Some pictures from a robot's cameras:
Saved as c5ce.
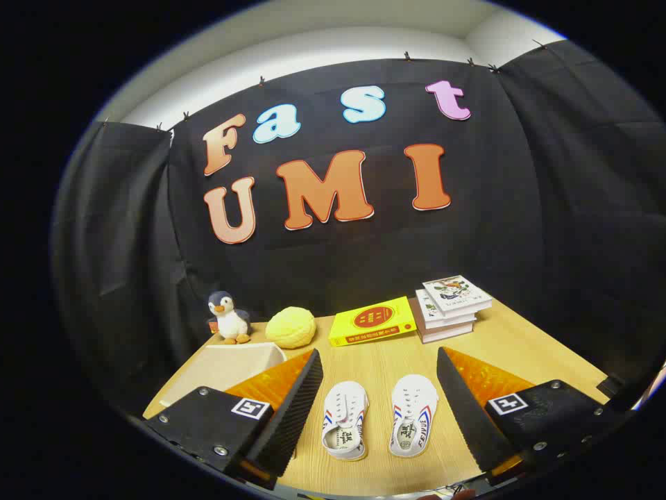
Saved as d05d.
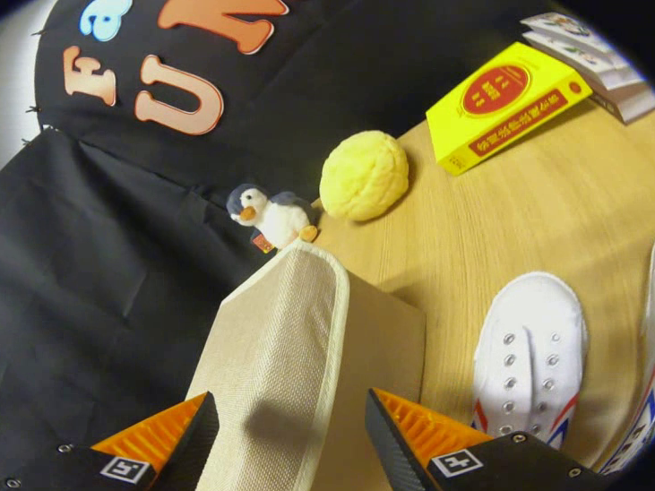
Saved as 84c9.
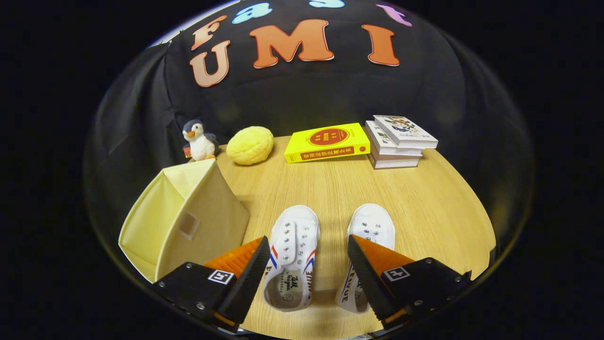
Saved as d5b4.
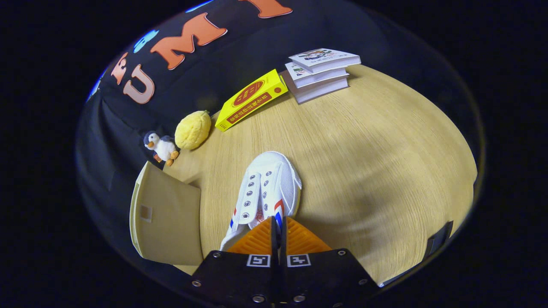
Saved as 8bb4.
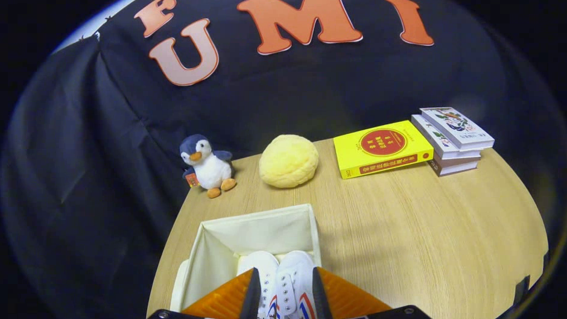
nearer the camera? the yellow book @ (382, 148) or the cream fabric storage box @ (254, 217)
the cream fabric storage box
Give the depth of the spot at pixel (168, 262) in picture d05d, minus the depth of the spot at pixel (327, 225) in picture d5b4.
77.2 cm
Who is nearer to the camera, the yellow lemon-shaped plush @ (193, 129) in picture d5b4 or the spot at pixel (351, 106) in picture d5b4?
the spot at pixel (351, 106) in picture d5b4
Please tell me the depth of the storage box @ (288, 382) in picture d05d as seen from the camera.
roughly 15.9 cm
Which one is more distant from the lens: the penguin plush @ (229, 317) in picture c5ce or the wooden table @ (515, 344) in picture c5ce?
the penguin plush
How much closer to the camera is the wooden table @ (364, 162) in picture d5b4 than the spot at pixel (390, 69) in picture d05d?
32.8 cm
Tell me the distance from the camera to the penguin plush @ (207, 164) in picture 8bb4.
roughly 57.8 cm
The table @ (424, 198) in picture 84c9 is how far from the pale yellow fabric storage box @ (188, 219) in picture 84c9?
roughly 45.1 cm
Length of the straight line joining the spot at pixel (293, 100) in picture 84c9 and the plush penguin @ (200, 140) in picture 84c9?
roughly 45.4 cm
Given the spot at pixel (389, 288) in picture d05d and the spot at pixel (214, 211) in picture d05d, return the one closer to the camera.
the spot at pixel (389, 288) in picture d05d
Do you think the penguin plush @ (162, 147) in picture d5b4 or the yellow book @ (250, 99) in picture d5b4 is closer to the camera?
the yellow book
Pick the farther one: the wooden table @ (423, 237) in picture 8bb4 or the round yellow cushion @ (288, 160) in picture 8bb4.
the round yellow cushion
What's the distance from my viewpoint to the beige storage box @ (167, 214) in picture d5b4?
roughly 19.5 cm
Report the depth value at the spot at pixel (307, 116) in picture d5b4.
roughly 28.7 cm
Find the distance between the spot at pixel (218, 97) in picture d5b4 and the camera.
roughly 60.9 cm
